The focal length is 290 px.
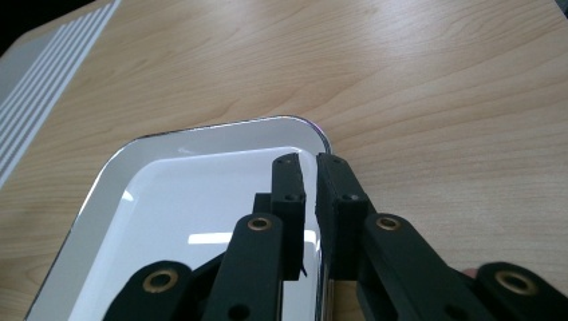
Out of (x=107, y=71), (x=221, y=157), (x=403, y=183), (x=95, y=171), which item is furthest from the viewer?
(x=107, y=71)

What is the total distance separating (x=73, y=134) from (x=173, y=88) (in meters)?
0.125

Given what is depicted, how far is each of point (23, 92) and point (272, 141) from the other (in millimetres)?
455

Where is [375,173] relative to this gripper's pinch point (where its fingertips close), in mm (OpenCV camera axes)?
(38, 0, 36)

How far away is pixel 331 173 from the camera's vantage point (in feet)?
0.288

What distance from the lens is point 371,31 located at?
0.204 m

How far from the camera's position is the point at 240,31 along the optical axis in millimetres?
273

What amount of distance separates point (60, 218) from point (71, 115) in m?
0.143

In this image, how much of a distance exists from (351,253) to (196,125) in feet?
0.591

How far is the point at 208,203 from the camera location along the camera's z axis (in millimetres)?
171

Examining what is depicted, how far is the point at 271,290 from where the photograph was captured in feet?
0.168

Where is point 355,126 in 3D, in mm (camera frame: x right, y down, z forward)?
(42, -20, 168)

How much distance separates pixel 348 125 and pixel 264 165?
5.4cm

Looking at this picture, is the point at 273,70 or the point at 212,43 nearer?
the point at 273,70

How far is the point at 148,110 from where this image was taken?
264 millimetres

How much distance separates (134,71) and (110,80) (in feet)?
0.119

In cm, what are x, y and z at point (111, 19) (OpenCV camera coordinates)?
(-26.0, -21.4, 43.8)

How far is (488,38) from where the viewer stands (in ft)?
0.538

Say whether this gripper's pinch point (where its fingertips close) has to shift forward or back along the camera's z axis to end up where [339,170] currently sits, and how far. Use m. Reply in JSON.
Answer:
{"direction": "back", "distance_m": 0.023}

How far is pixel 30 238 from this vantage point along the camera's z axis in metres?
0.233

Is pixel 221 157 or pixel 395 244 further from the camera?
pixel 221 157

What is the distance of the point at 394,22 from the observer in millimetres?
200

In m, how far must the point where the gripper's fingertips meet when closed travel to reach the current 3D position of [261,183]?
0.056

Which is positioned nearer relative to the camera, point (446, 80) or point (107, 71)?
point (446, 80)

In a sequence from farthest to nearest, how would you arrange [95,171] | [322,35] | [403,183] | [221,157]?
1. [95,171]
2. [322,35]
3. [221,157]
4. [403,183]

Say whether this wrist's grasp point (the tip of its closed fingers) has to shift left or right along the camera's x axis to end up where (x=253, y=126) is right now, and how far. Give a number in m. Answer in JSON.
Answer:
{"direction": "left", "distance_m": 0.025}

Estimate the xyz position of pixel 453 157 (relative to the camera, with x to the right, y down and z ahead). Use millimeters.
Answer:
(81, -1, 138)
